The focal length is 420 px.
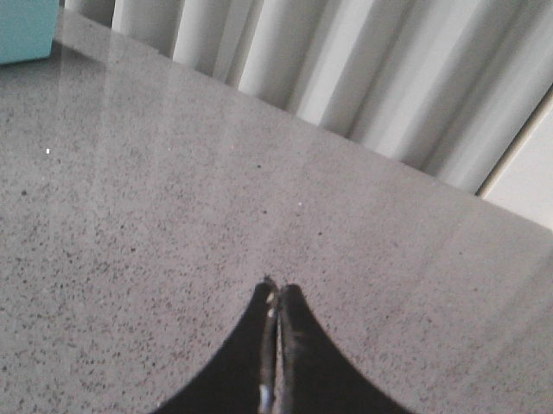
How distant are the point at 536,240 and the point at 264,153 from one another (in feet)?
1.279

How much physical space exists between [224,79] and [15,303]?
1.780 feet

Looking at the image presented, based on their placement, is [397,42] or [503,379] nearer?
[503,379]

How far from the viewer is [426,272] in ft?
1.418

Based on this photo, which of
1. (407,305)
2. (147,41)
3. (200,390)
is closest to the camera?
(200,390)

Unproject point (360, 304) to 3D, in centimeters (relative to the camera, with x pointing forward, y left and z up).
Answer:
(35.8, -6.8, -9.0)

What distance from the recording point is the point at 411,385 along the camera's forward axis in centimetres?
30.6

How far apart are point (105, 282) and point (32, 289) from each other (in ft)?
0.140

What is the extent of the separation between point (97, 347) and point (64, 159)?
20.1 centimetres

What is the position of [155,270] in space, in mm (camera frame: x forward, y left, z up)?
(313, 91, -54)

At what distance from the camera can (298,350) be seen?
79mm

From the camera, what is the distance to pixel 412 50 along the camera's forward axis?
617 mm

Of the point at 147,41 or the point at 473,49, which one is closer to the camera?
the point at 473,49

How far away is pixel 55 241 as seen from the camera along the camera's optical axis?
30.4 cm

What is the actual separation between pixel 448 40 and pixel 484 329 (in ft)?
1.280

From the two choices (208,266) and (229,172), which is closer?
(208,266)

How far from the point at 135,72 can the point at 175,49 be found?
0.436ft

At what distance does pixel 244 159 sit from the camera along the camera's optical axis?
1.641ft

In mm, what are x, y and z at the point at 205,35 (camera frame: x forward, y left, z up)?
(682, 120, 260)

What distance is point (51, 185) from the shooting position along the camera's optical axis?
350mm

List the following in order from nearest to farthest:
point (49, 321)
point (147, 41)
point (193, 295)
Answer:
point (49, 321), point (193, 295), point (147, 41)

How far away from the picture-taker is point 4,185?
0.332 meters

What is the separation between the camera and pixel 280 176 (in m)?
0.494
